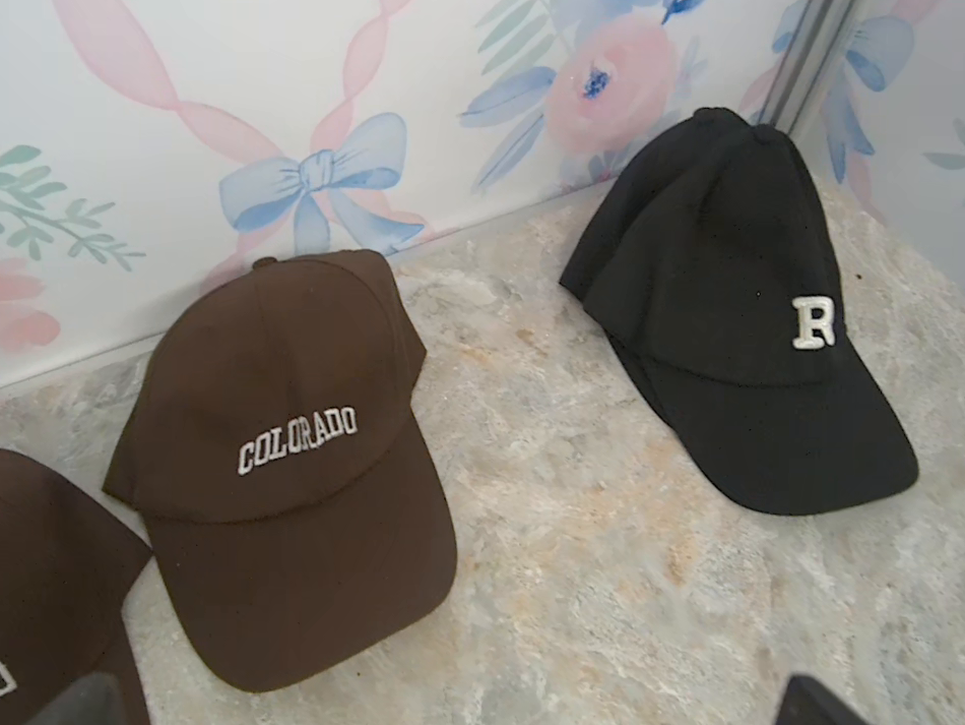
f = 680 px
Compute the real length of the black cap @ (x=704, y=276). Tell me briefly. -> Roughly 25.5 centimeters.
camera to the brown cap @ (x=271, y=463) distance pls
Tell me briefly. -> Looks like 37.2 centimeters.
need distance the brown cap @ (x=271, y=463) to the black cap @ (x=704, y=276)
Tell me briefly. -> I'd say 29.6 centimeters.
